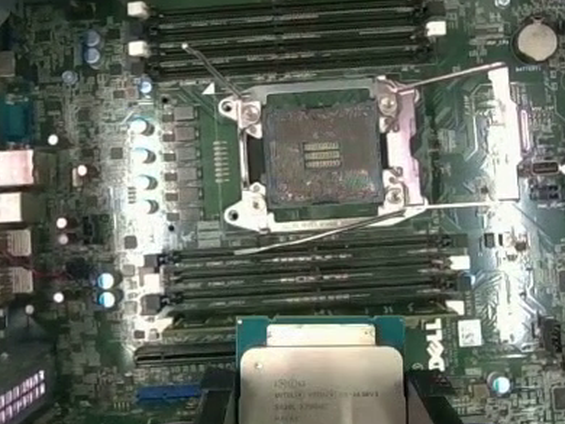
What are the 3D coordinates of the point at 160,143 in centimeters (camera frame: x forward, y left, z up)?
(29.6, 6.3, 3.5)

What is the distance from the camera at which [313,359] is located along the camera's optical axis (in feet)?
0.486

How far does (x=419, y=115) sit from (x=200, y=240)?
0.426ft

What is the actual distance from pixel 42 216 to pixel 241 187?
10.2 centimetres

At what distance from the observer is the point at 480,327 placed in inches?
11.51

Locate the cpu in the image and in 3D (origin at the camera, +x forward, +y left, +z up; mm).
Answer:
(320, 420), at (147, -10, -52)

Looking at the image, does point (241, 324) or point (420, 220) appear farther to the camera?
point (420, 220)

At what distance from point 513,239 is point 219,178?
153mm

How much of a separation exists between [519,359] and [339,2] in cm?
20.5

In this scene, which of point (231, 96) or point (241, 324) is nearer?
point (241, 324)

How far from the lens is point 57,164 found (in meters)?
0.298

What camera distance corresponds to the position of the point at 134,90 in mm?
296

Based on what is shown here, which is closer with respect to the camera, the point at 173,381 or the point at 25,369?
the point at 25,369

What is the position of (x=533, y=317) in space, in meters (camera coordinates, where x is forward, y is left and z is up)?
(0.292, -0.127, -0.053)

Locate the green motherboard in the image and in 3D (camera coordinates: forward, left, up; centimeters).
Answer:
[509,152], at (29.0, -11.6, 3.1)

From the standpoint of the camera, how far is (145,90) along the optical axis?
0.951ft

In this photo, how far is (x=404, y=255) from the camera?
0.955 ft

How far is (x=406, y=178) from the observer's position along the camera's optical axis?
286 mm

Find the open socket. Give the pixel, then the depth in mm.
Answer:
(319,158), 291 mm

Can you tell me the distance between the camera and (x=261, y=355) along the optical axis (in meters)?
0.148
